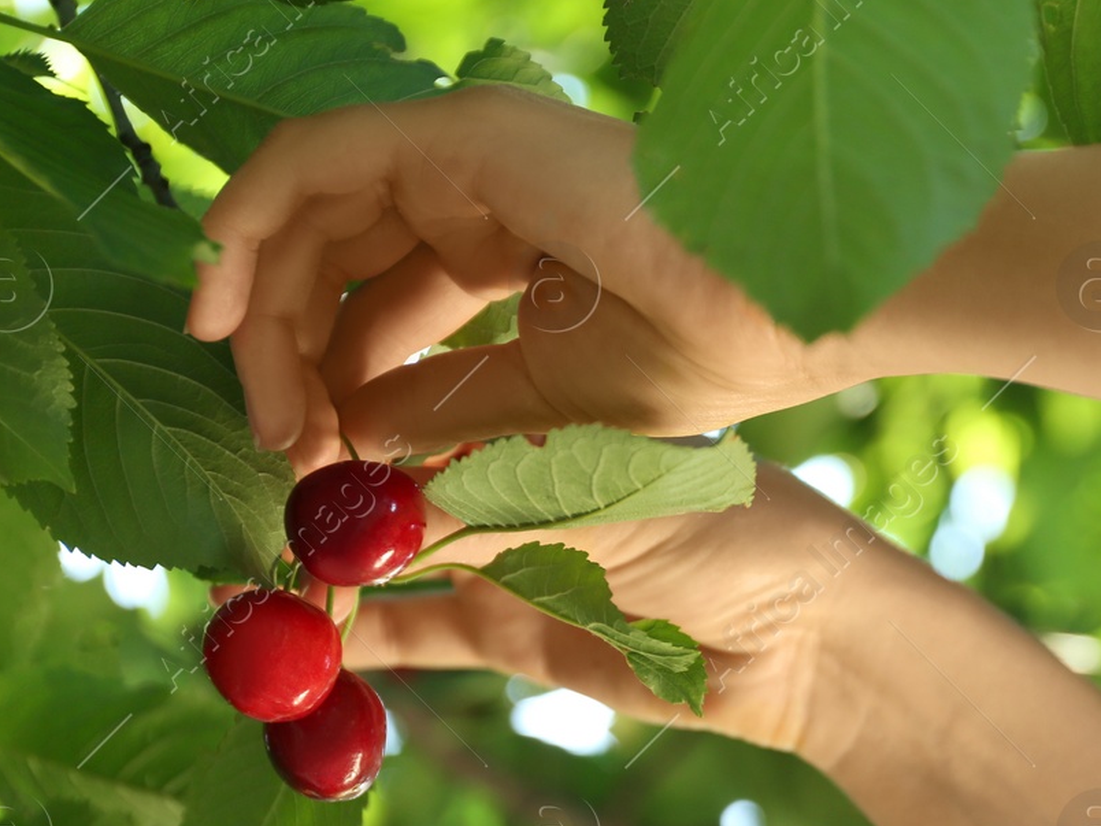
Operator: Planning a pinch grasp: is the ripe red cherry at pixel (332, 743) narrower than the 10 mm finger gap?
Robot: no
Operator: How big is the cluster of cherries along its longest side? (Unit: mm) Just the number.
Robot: 55
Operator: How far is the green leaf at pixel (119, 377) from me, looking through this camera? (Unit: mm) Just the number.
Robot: 331
